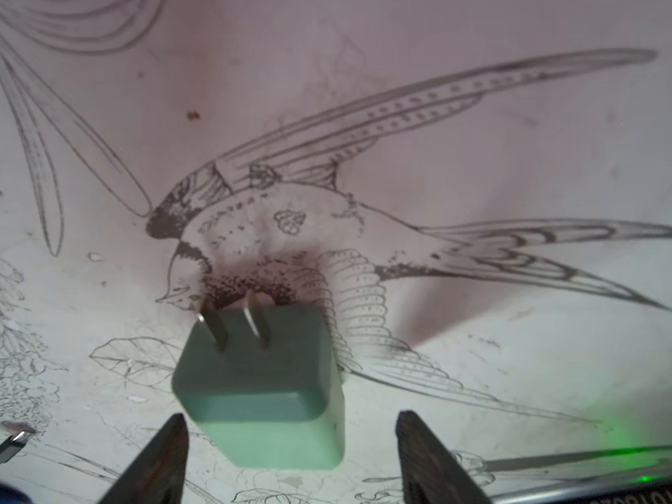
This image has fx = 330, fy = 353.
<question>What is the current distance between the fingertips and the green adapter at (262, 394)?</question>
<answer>22 millimeters</answer>
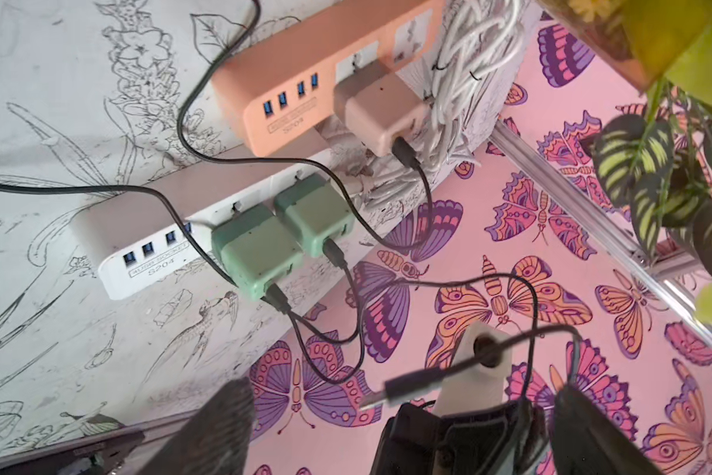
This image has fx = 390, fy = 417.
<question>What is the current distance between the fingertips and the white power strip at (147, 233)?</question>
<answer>182 millimeters</answer>
